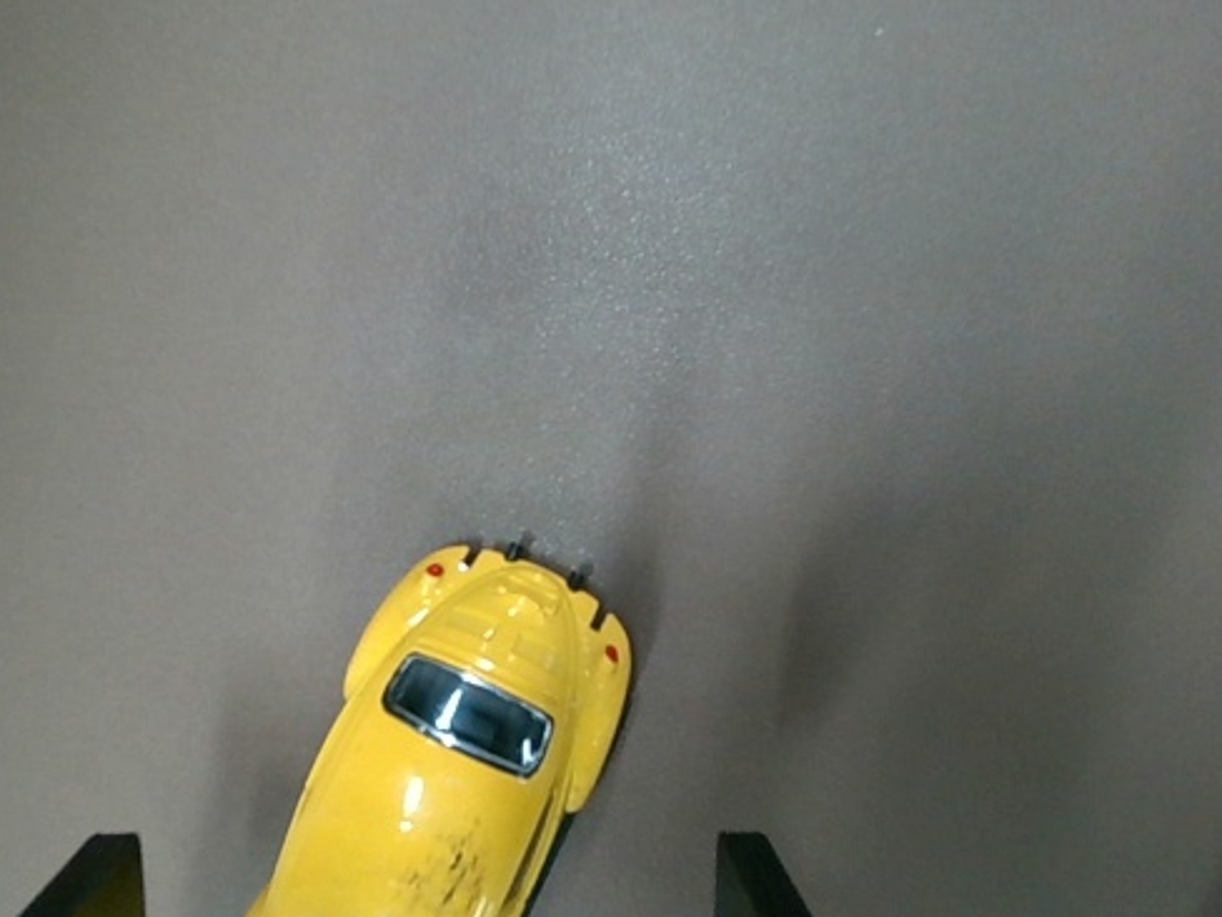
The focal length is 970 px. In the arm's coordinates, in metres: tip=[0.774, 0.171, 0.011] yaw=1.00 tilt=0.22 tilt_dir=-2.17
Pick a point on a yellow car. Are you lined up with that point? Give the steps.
Yellow car: at (489, 672)
Going straight down, the gripper lands at: (432, 851)
Gap right in the image ≈ 0.011 m
Gap up in the image ≈ 0.032 m
Image right, in the arm's axes = (cos(yaw), sin(yaw)) = (cos(1.00), sin(1.00)) = (0.540, 0.841)
Image up, in the arm's axes = (-sin(yaw), cos(yaw)) = (-0.841, 0.540)
Move = gap right × image right + gap up × image up = 0.011 × (0.540, 0.841) + 0.032 × (-0.841, 0.540) = (-0.021, 0.027) m
Goal = tip + move = (0.774, 0.171) + (-0.021, 0.027) = (0.753, 0.198) m
Length of the move = √((-0.021)² + 0.027²) = 0.034 m
Lined up (within 0.02 m)? 0.034 ≥ 0.02, so no
